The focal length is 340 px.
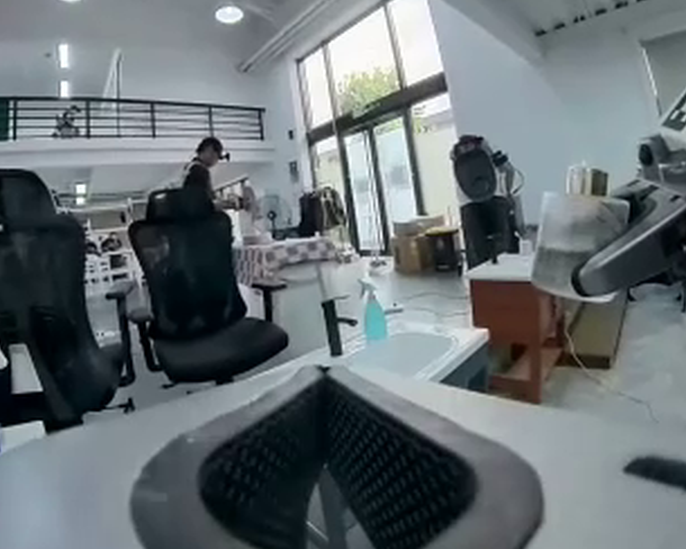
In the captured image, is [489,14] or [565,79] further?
[565,79]

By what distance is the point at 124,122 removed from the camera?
17.655 feet

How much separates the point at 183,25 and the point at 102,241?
4903 millimetres

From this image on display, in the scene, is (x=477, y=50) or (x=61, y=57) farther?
(x=61, y=57)

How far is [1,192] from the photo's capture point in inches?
26.35

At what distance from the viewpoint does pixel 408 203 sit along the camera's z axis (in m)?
5.55

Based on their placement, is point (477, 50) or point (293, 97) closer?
point (477, 50)

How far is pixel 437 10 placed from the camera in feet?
12.55

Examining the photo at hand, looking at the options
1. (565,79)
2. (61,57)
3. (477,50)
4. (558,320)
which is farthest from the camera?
(61,57)

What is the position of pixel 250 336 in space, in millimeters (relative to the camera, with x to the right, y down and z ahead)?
(-389, 273, 1440)

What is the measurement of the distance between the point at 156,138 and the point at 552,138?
21.670 feet

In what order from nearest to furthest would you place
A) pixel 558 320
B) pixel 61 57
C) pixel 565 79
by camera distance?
pixel 558 320, pixel 565 79, pixel 61 57

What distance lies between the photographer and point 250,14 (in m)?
5.72

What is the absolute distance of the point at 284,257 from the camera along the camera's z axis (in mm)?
2407

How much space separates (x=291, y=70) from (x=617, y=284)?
7.42 meters

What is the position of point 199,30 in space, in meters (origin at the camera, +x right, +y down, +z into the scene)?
(-3.104, -5.182, 5.690)

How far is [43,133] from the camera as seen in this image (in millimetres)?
4462

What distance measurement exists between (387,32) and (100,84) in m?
6.10

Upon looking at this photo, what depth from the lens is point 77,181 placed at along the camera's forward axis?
17.995ft

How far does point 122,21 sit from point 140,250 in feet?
22.03

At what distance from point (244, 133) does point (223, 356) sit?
6.70m

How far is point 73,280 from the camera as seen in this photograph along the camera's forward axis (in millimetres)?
860

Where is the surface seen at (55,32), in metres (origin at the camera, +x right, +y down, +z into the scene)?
(-5.554, -4.386, 4.096)
